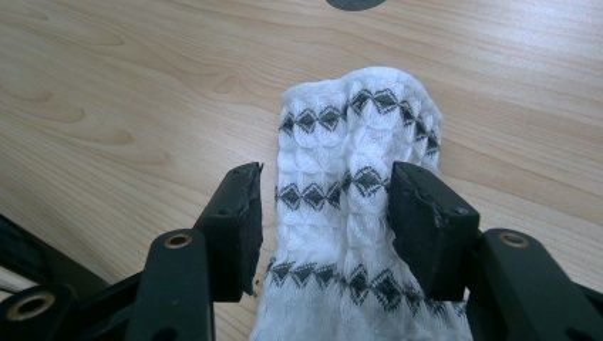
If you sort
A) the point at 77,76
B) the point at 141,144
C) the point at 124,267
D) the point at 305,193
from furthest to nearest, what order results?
the point at 77,76 > the point at 141,144 > the point at 124,267 > the point at 305,193

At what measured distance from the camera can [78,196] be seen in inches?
7.38

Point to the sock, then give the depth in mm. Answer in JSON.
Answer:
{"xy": [356, 206], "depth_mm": 92}

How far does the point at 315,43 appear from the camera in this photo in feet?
0.640

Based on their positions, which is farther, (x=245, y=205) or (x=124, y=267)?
(x=124, y=267)

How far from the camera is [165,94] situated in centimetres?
20.5

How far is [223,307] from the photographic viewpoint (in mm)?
146

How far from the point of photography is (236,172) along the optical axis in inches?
3.78

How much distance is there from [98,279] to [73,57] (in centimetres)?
18.0

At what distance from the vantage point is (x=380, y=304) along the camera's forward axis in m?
0.084

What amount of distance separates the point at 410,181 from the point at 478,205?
7.6 centimetres

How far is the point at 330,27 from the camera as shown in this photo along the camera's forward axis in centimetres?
19.8

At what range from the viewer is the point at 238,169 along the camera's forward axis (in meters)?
0.099

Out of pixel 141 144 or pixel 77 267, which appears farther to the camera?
pixel 141 144

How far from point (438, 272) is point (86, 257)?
0.599 ft

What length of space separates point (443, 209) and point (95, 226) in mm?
186

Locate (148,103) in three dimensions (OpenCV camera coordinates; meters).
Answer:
(-0.101, -0.045, 0.205)

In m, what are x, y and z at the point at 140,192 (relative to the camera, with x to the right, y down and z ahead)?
(-0.093, 0.013, 0.179)
